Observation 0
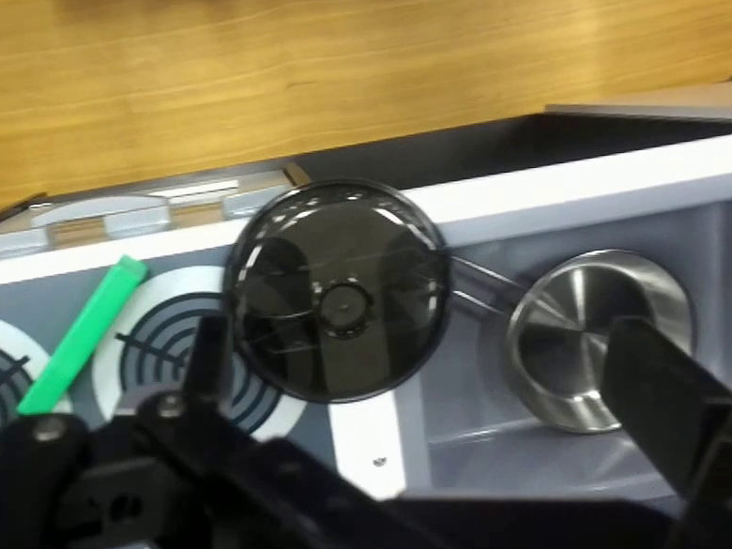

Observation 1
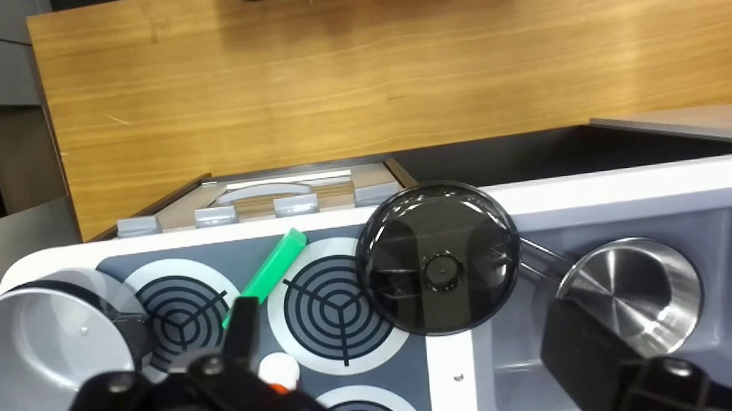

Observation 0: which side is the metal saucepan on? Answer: Right
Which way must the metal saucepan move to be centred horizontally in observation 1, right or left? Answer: Right
